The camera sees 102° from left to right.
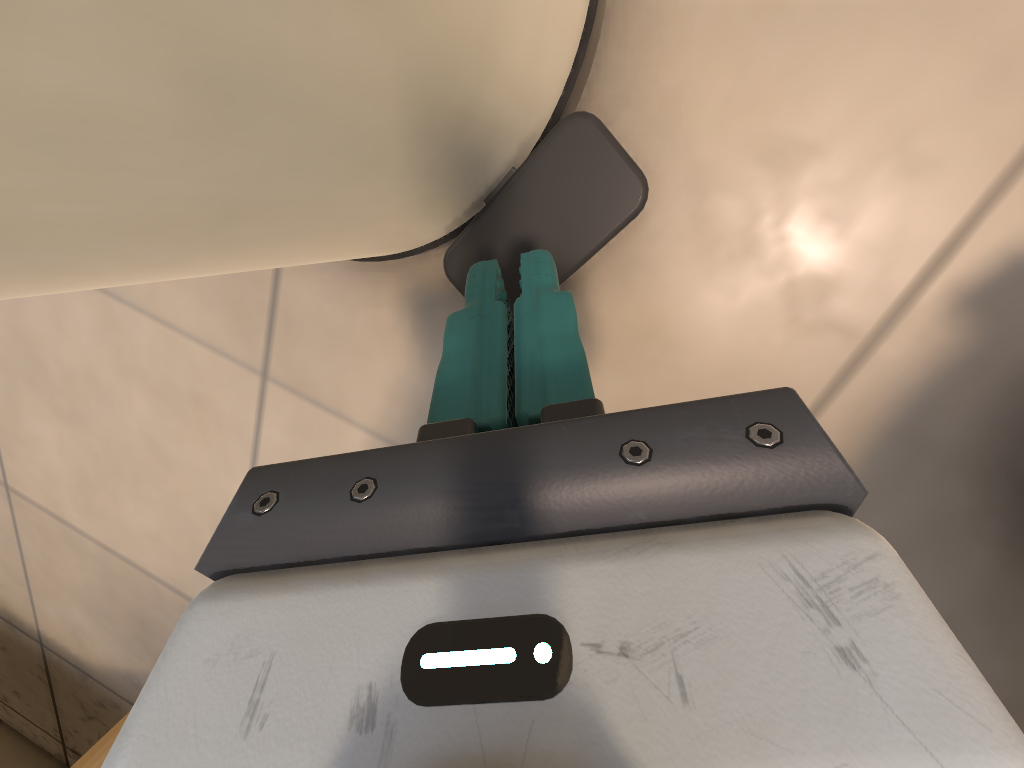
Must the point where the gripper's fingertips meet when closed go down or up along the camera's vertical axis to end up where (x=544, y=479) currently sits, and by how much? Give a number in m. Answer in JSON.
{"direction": "down", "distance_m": 0.047}

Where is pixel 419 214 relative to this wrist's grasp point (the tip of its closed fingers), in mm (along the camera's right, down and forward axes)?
(-37, -31, 9)

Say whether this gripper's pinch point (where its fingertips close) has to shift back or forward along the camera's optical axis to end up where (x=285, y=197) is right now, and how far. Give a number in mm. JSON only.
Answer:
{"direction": "back", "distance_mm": 55}

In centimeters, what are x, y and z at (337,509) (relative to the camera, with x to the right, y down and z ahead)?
(-2.8, 2.0, 6.6)

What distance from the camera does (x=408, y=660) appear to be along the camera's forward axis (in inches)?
1.84

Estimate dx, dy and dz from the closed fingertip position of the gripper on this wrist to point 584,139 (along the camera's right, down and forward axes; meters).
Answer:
(0.027, -0.065, 0.018)

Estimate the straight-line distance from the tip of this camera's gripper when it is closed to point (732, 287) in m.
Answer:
0.12

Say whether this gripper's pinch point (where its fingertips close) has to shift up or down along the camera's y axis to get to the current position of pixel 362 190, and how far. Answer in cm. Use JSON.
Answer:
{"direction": "up", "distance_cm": 2.0}

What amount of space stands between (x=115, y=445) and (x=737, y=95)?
0.56 metres

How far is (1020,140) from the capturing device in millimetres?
164

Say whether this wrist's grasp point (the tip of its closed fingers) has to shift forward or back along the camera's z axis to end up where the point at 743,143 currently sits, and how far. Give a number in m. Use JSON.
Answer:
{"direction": "forward", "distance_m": 0.039}

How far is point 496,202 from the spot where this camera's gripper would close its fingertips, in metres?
0.06

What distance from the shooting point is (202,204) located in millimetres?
81

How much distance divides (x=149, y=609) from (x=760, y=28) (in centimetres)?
75.6

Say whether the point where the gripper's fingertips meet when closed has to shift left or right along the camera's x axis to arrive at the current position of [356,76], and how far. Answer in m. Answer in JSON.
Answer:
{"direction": "left", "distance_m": 0.032}

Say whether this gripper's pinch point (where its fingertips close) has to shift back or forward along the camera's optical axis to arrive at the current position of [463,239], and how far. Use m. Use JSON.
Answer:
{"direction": "forward", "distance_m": 0.046}

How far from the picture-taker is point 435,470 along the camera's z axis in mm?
67

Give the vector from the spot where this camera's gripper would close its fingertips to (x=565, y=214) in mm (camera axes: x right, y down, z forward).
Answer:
(21, -39, 30)

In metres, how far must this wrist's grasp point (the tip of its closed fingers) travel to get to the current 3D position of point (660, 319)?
0.11

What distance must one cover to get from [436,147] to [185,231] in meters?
0.07
